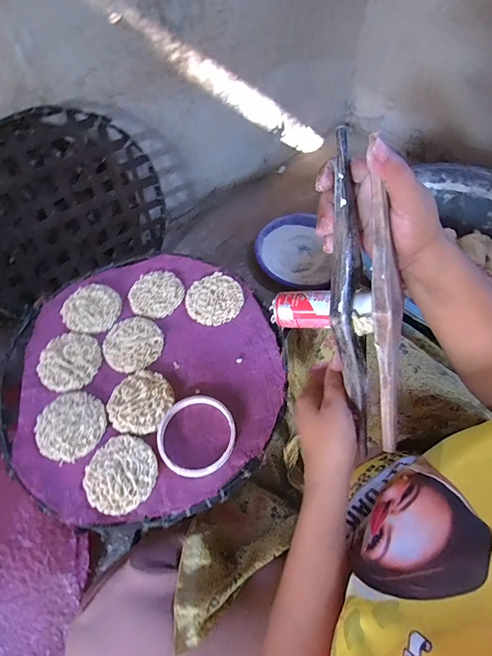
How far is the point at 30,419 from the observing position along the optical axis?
1.420 ft

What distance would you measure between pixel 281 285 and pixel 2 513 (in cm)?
61.4

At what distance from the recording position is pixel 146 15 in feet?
1.809

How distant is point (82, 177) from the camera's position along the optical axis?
609 millimetres

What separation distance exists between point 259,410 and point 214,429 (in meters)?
0.057

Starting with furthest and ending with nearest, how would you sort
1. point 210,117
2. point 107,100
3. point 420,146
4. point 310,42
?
point 420,146
point 310,42
point 210,117
point 107,100

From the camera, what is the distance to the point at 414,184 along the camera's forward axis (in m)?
0.265

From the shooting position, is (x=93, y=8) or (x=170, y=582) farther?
(x=93, y=8)

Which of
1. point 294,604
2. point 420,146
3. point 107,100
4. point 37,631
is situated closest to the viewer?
point 294,604

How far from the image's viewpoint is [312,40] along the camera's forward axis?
2.734 feet

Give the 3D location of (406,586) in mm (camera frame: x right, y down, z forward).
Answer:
(103, 166, 235)

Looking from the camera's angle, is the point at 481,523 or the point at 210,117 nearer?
the point at 481,523

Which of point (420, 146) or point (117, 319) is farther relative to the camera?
point (420, 146)

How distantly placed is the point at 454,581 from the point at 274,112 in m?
0.922

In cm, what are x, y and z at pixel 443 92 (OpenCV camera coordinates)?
(46.0, -55.0, 85.4)

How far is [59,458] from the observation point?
1.334 ft

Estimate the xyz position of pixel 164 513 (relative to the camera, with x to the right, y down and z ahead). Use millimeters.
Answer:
(-83, 191, 377)

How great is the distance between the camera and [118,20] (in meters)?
0.528

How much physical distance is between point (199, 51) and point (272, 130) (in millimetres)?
305

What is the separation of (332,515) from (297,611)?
0.257 feet

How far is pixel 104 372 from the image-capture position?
0.471 meters

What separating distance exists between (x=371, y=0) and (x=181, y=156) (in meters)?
0.584

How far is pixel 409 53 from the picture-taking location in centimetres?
84.9
